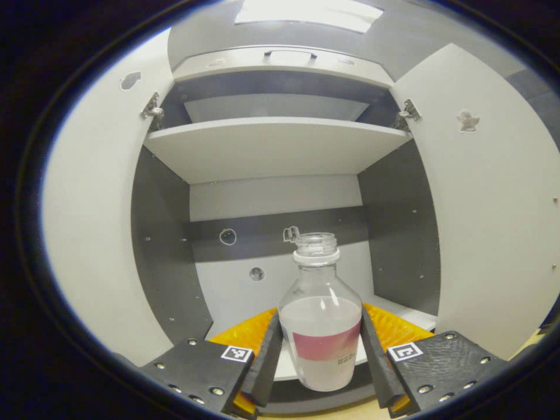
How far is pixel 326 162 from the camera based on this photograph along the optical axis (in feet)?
1.436

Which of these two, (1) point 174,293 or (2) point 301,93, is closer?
(1) point 174,293

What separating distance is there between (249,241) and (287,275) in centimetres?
13.8

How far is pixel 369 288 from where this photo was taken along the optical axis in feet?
1.548

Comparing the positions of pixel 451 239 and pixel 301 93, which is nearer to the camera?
pixel 451 239

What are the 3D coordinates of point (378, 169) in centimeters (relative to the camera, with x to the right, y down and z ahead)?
(25.3, -12.4, 42.8)

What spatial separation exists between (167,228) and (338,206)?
0.437m

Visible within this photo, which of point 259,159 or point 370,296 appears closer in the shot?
point 259,159

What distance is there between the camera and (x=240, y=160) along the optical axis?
38.7 centimetres

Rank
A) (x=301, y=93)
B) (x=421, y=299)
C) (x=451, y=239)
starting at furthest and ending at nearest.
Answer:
(x=301, y=93), (x=421, y=299), (x=451, y=239)

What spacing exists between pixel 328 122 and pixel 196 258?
1.497ft

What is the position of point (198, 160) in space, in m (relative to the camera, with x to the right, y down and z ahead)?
(-0.176, -0.116, 0.356)

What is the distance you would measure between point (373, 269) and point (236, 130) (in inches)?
21.03

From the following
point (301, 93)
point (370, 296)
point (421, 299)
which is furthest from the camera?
point (370, 296)

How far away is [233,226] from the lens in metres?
0.464

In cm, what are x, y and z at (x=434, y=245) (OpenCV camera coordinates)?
(28.6, 7.7, 25.5)

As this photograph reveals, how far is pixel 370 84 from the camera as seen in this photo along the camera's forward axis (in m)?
0.307

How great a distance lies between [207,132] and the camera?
0.263 metres

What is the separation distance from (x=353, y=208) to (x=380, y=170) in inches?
5.98

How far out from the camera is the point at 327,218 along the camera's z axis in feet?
1.617

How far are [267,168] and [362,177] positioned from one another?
28.2 centimetres

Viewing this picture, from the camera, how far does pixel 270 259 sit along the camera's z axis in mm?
456

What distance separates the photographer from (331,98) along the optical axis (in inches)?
15.09
